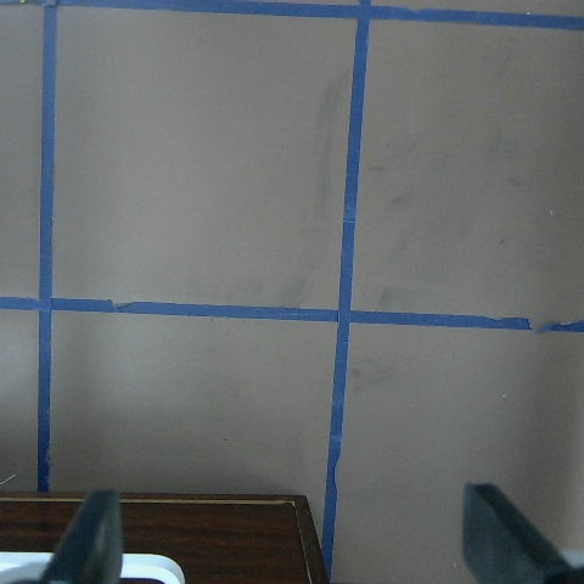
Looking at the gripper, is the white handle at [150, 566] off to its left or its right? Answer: Left
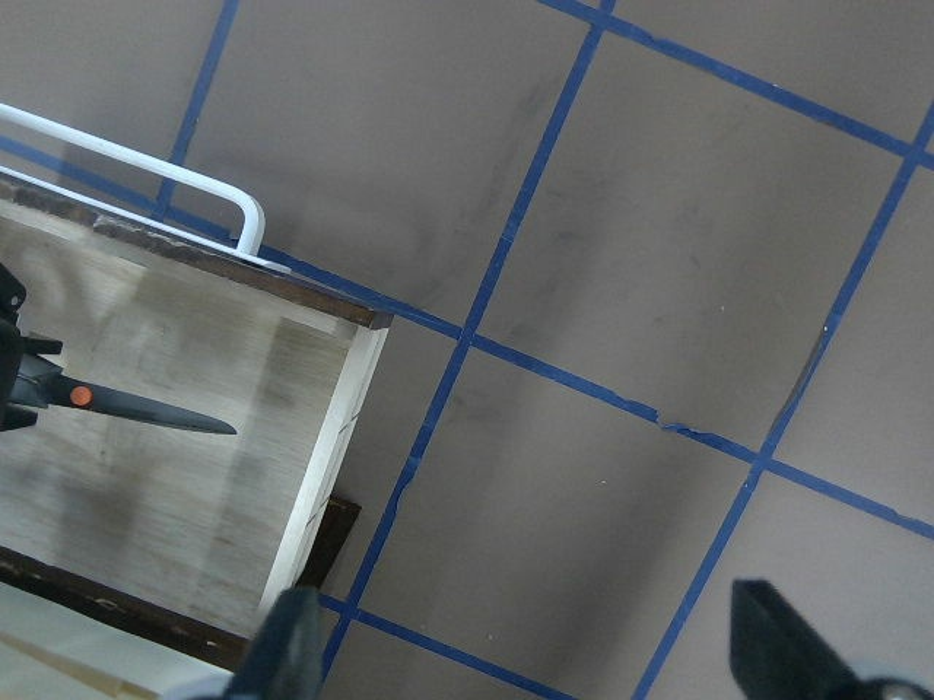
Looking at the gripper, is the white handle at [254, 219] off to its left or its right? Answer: Left
